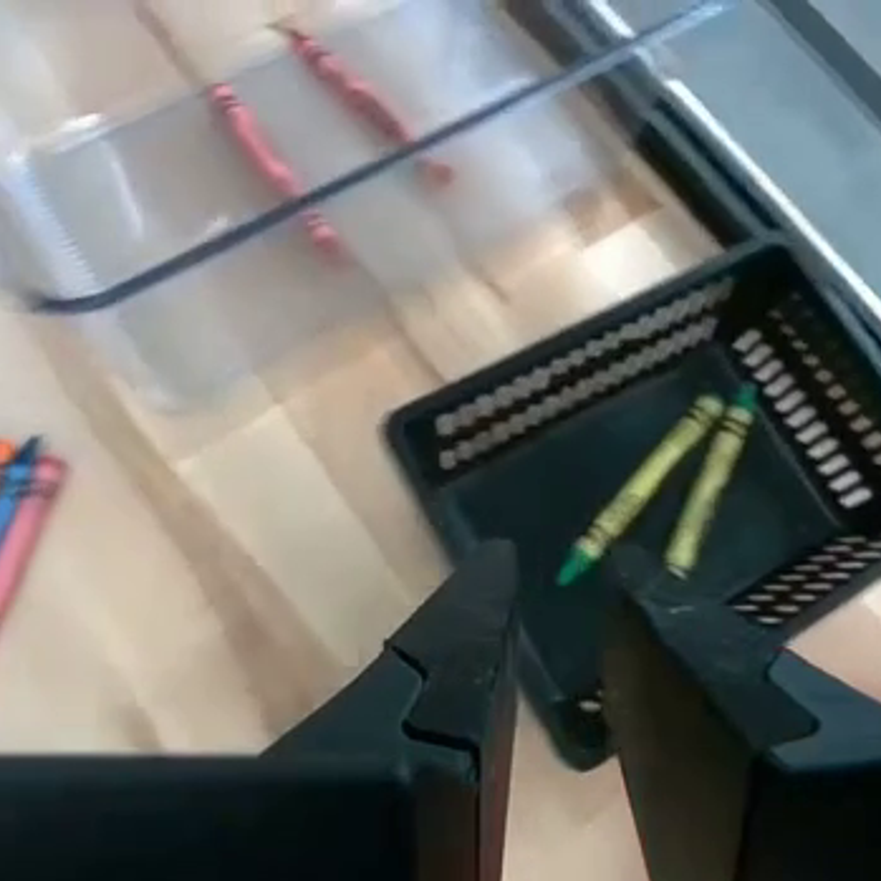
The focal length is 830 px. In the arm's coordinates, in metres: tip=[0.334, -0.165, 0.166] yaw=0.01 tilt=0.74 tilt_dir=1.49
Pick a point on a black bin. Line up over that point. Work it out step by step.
Black bin: pixel (677, 490)
Where the gripper would land: (484, 705)
Error right in the image ≈ 0.069 m
Error up in the image ≈ 0.073 m
Image right, in the arm's axes = (cos(yaw), sin(yaw)) = (cos(0.01), sin(0.01)) = (1.000, 0.010)
Image up, in the arm's axes = (-sin(yaw), cos(yaw)) = (-0.010, 1.000)
Move = error right * image right + error up * image up = 0.069 * (1.000, 0.010) + 0.073 * (-0.010, 1.000) = (0.068, 0.074) m
New position = tip + move = (0.334, -0.165) + (0.068, 0.074) = (0.402, -0.091) m
Distance to move = sqrt(0.068^2 + 0.074^2) = 0.100 m
Lined up already (within 0.02 m)? 0.100 >= 0.02, so no
